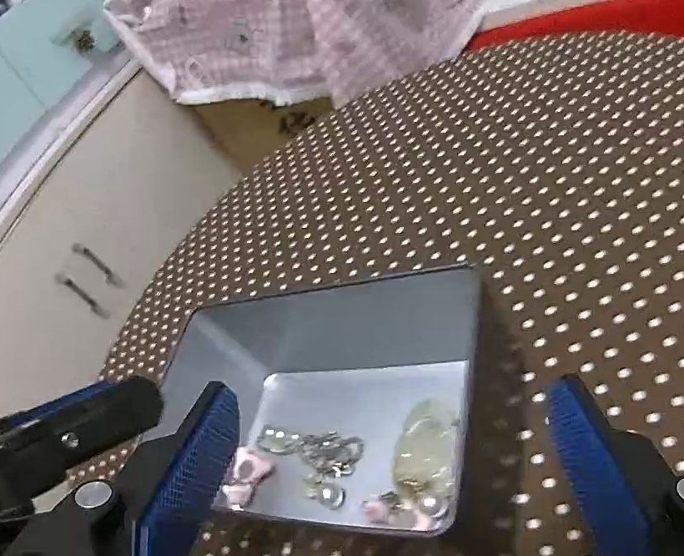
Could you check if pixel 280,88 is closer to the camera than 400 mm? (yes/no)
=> no
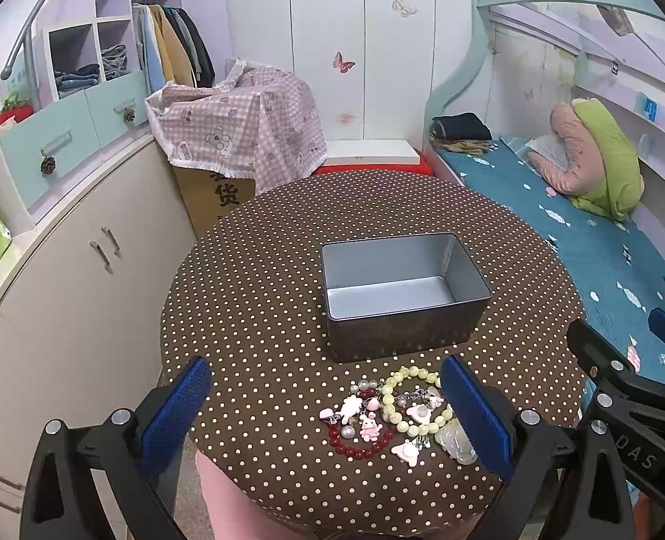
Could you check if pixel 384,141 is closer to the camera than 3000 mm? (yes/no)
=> yes
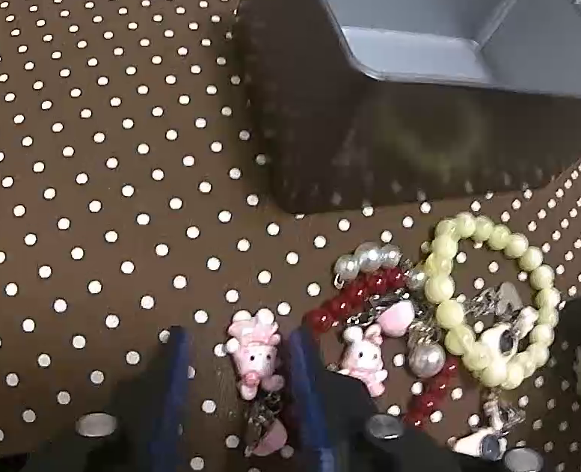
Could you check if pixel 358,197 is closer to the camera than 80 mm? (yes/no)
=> no
